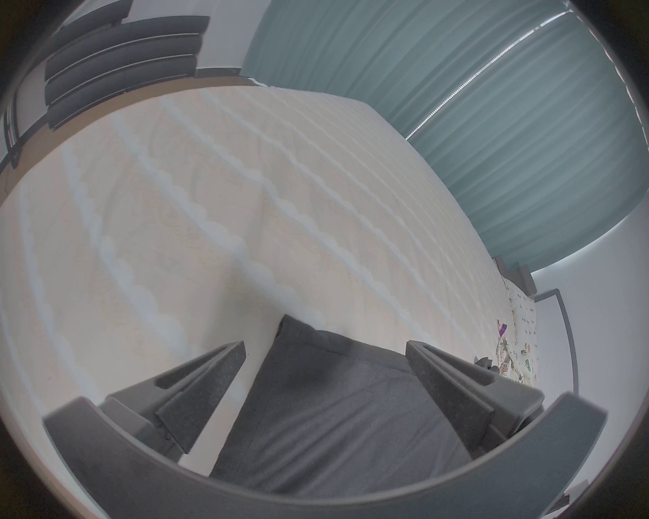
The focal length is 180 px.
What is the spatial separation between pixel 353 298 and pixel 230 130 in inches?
10.71

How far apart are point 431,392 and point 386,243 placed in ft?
0.69

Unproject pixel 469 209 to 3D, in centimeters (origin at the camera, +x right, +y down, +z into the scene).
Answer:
(118.2, -40.7, 115.0)

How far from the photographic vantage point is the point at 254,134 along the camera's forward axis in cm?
21.1

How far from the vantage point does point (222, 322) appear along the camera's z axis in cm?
11.0

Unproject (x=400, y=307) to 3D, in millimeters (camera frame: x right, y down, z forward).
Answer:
(97, 62, 211)

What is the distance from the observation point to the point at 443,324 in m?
0.26

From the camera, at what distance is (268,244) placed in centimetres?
15.4

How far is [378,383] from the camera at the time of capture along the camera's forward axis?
0.14m

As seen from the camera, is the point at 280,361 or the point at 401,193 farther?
the point at 401,193

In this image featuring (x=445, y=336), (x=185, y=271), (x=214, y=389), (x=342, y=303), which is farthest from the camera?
(x=445, y=336)

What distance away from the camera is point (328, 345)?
0.14 meters

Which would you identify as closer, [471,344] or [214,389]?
[214,389]

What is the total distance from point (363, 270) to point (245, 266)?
0.420 ft

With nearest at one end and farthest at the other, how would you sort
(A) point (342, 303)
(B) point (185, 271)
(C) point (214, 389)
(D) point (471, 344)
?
(C) point (214, 389), (B) point (185, 271), (A) point (342, 303), (D) point (471, 344)

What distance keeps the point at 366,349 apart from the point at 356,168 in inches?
11.88

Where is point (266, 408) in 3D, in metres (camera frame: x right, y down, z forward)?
(-0.040, 0.105, 0.097)

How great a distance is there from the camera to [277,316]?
132 millimetres

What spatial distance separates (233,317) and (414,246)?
29.4cm

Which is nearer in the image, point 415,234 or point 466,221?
point 415,234

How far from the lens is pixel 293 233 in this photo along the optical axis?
17.3cm

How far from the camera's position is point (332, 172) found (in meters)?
0.26

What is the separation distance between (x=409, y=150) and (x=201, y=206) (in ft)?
3.01
